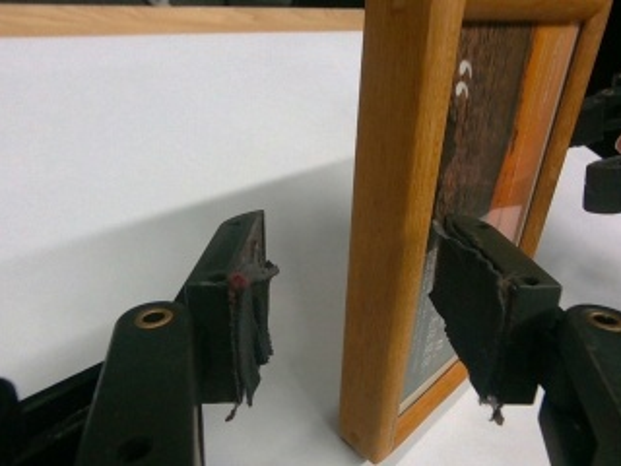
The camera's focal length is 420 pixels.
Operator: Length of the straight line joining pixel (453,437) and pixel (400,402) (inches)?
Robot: 2.6 inches
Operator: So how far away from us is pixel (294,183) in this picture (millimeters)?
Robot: 273 millimeters
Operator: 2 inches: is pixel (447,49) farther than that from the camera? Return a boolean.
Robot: true
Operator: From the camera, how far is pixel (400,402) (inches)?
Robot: 5.8 inches
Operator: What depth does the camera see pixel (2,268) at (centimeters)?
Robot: 17.8 centimeters
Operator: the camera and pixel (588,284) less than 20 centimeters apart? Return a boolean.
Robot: false
